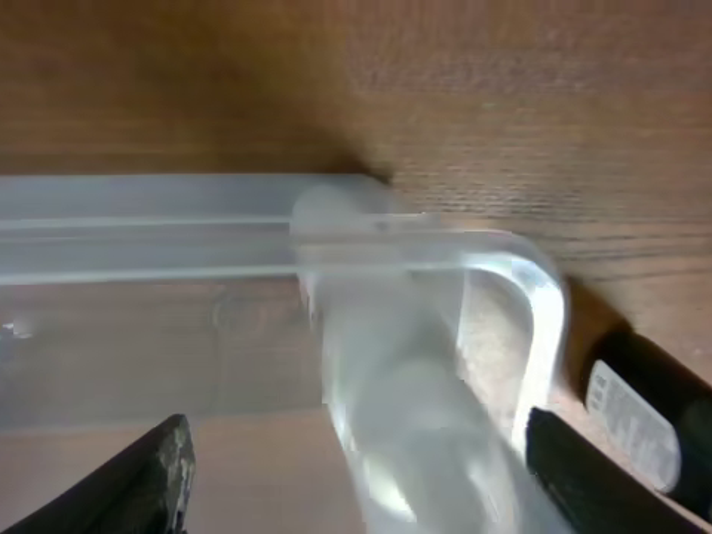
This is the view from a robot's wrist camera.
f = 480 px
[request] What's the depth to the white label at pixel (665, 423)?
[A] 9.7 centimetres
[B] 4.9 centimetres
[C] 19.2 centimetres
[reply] [C]
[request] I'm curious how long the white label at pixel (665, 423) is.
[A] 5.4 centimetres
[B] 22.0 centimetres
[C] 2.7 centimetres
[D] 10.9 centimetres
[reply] [A]
